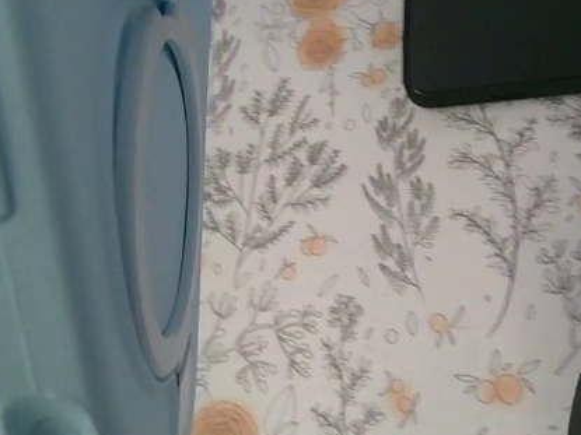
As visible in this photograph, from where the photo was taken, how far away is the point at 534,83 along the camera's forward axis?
11.14 inches

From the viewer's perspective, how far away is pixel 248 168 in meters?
0.34

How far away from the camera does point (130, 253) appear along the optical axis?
6.9 centimetres

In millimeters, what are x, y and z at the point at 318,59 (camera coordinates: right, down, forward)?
(17, -91, 348)

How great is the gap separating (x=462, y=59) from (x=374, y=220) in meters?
0.09

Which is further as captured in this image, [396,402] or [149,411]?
[396,402]

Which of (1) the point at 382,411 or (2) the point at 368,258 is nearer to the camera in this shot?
(1) the point at 382,411

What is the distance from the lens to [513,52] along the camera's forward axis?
0.952 feet

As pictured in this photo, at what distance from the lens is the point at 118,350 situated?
0.216 feet

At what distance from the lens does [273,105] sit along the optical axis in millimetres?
350

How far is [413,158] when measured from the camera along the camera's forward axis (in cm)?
30.6

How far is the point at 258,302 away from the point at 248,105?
0.386 feet

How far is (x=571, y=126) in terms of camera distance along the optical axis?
278 millimetres

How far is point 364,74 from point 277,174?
0.07 m

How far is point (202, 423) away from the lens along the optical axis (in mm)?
306

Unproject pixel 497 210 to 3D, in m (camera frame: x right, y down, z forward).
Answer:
(0.100, -0.003, 0.280)

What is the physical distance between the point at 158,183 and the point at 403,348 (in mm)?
214

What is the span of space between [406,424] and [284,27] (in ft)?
0.78

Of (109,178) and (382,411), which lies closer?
(109,178)

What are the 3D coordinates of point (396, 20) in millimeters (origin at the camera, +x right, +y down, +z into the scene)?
(61, -112, 335)

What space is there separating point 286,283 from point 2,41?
0.882ft

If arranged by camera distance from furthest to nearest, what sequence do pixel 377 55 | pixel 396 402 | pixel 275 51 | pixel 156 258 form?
pixel 275 51 > pixel 377 55 > pixel 396 402 > pixel 156 258

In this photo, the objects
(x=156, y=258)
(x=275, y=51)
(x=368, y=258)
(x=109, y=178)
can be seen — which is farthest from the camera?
(x=275, y=51)
